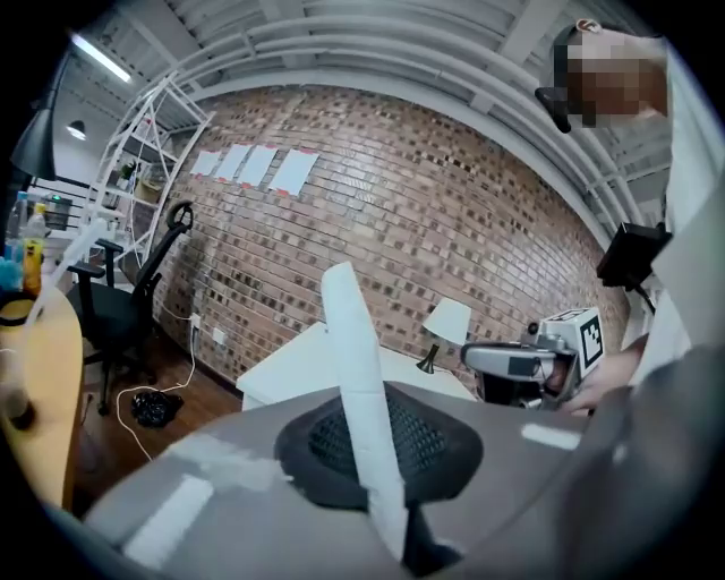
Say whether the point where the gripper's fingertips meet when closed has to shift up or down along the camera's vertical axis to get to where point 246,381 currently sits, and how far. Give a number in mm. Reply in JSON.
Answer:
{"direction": "down", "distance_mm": 125}

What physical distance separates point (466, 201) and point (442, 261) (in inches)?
15.94

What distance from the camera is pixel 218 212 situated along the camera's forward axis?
0.860 m

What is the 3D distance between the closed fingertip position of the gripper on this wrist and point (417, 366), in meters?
0.762

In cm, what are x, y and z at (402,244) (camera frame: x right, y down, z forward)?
(18.3, -27.2, 86.4)

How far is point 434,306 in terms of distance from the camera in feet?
2.890

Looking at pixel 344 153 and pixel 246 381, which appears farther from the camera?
pixel 344 153

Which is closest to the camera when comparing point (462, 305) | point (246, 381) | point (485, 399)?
point (485, 399)

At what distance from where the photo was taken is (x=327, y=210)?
2.813 ft

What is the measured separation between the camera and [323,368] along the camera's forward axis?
0.476 m

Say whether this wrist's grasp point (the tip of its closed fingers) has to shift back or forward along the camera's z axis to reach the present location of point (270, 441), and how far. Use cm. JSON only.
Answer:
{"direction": "back", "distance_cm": 6.9}

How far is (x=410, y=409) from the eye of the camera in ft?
0.280

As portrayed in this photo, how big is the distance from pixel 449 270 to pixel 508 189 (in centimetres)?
73.6

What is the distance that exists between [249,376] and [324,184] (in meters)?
0.969

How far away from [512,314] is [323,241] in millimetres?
1202

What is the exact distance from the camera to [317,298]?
0.887 m

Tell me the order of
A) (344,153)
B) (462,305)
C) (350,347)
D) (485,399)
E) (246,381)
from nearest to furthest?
(350,347)
(485,399)
(246,381)
(462,305)
(344,153)

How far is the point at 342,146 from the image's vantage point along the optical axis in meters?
0.831

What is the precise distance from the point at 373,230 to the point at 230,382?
1.360 metres

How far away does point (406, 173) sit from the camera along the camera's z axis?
2.753 feet

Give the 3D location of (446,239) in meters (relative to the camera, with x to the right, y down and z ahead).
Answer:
(0.429, -0.308, 0.858)

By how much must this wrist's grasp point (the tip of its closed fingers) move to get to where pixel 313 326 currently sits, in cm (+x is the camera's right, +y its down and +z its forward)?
(-26.0, 8.9, 65.8)

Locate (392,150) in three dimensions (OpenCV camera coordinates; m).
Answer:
(0.147, -0.867, 0.830)

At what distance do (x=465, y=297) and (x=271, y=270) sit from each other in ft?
3.568

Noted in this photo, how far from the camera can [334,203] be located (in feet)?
2.804

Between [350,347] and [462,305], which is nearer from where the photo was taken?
[350,347]
